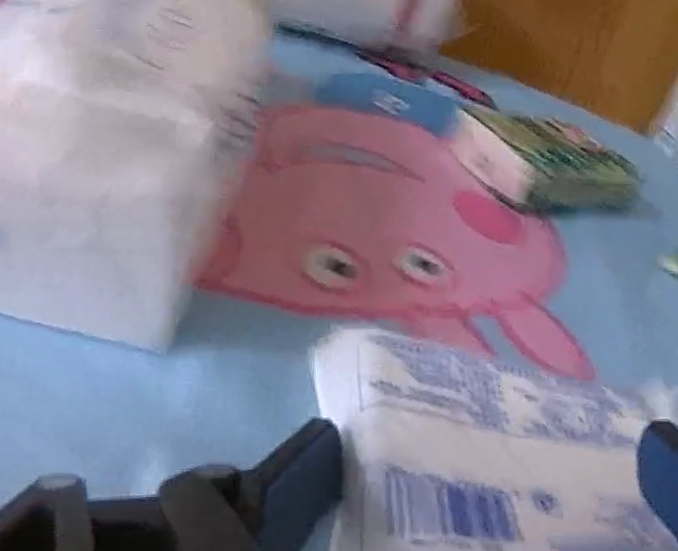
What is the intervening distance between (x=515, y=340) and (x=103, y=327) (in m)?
0.13

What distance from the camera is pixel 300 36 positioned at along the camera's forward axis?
374 millimetres

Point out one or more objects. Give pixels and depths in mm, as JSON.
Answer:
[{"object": "blue cartoon-pig tablecloth", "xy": [4, 436], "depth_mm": 142}]

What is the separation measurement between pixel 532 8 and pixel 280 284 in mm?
343

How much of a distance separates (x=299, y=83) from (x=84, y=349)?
0.19m

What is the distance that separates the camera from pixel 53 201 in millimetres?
145

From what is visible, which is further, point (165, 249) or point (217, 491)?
point (165, 249)

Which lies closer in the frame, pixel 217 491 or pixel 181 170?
pixel 217 491

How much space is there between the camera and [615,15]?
456 mm

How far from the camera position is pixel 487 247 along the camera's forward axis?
0.26m

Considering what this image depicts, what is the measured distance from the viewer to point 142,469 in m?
0.15

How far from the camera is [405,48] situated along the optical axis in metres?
0.38

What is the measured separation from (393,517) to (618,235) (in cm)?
21.7

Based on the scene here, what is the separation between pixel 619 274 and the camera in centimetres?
27.6

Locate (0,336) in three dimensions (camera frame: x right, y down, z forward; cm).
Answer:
(-8.4, 1.5, 16.3)

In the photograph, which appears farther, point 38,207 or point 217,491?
point 38,207

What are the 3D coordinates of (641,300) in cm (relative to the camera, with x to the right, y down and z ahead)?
(11.8, 1.0, 26.6)

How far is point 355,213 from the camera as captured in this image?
0.25m
